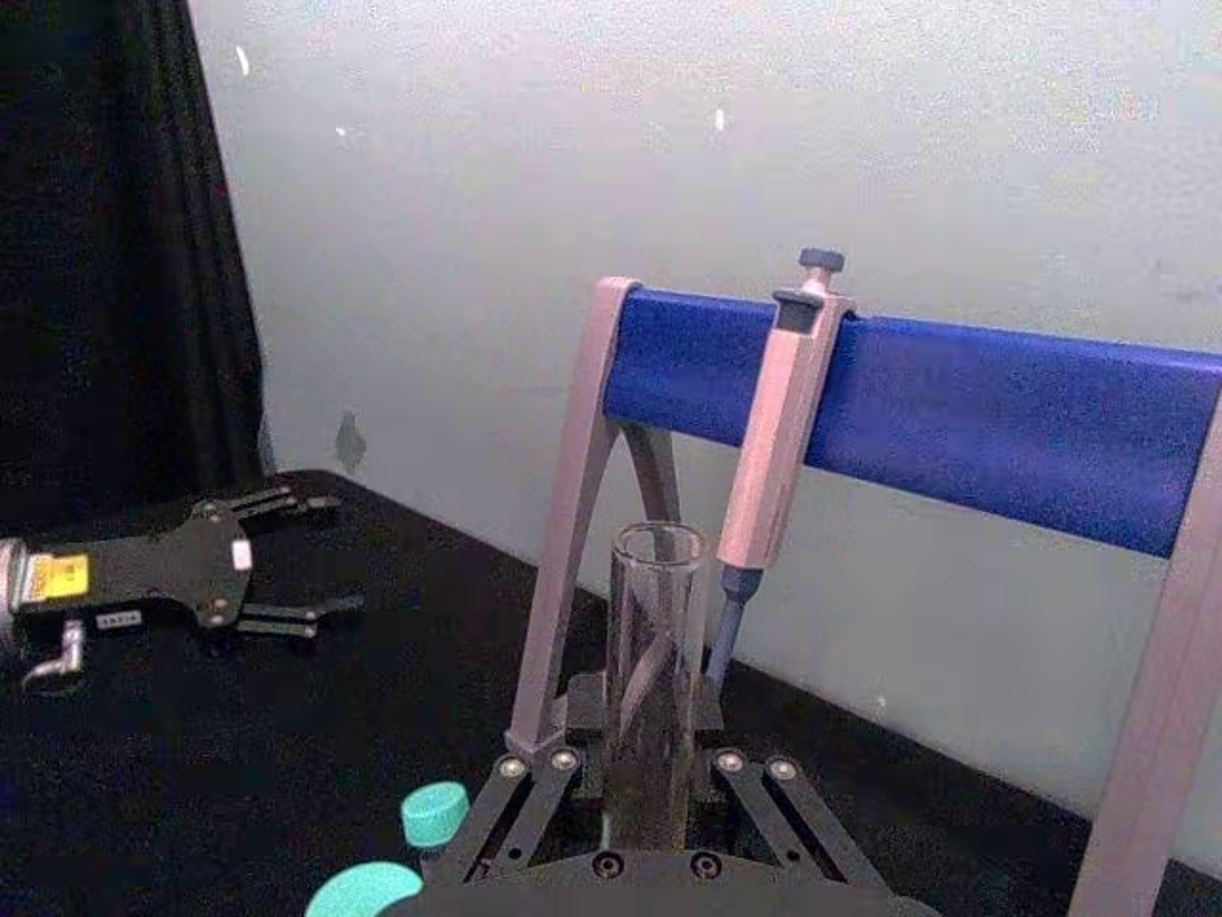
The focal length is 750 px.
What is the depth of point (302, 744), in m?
0.45
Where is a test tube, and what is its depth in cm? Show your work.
Position in the image: (646, 572)
Edges: (606, 682), (698, 687)
Size in pixels = √((698 − 606)² + (687 − 682)²) = 92 px
Physical size ≈ 1.6 cm
Distance = focal length × physical size ÷ size in pixels = 750 × 1.6 ÷ 92 = 13.0 cm
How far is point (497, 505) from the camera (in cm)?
70.0
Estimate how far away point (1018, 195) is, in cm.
36.0
